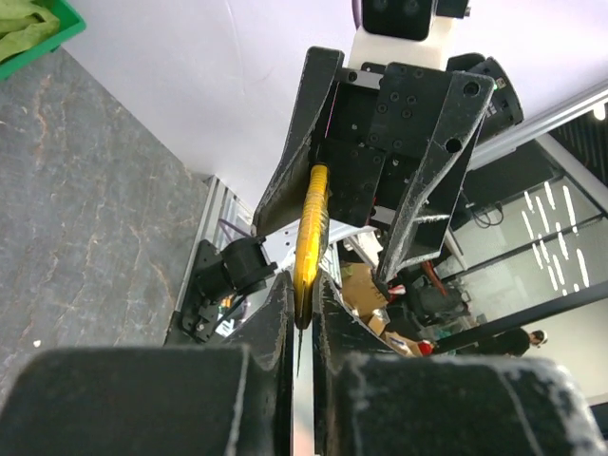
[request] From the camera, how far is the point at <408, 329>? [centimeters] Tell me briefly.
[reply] The estimated depth of the point at <408, 329> from the camera is 327.0 centimeters.
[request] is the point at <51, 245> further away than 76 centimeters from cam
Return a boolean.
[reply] False
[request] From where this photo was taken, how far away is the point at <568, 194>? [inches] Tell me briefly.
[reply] From where the picture was taken, the point at <568, 194> is about 152.8 inches away.
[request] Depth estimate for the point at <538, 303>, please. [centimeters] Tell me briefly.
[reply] The point at <538, 303> is at a depth of 377.8 centimeters.
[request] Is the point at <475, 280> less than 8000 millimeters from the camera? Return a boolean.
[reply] True
